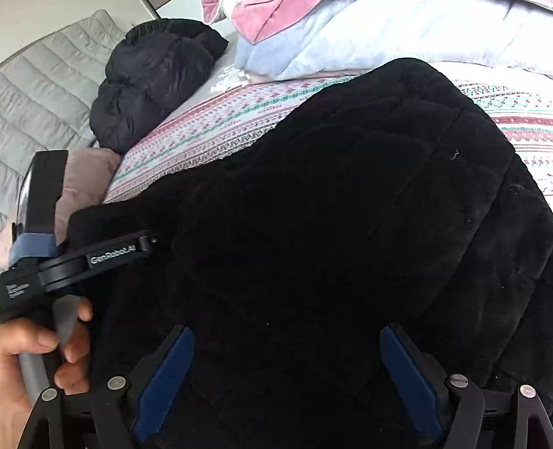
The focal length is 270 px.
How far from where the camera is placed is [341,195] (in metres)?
0.170

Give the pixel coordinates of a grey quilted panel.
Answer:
(4, 157)

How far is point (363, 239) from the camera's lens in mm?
152

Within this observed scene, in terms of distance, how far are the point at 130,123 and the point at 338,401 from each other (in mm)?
727

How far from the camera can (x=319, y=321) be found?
14.5cm

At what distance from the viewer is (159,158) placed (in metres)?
0.531

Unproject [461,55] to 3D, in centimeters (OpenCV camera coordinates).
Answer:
(25.2, -24.6, 25.3)

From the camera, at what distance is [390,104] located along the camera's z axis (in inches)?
7.63

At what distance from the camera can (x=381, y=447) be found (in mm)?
93

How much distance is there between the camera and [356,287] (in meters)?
0.145

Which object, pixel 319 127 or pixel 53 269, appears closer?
pixel 53 269

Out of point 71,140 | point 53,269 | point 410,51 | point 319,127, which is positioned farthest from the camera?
point 71,140

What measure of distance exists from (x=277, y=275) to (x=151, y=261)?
0.130 metres

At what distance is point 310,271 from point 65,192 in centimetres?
53.9

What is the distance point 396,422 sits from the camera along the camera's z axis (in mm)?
99

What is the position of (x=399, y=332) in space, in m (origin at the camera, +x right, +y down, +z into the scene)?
(0.050, 0.043, 0.095)

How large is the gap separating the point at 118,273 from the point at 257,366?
0.570 ft

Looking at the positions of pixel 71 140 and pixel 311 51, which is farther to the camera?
pixel 71 140
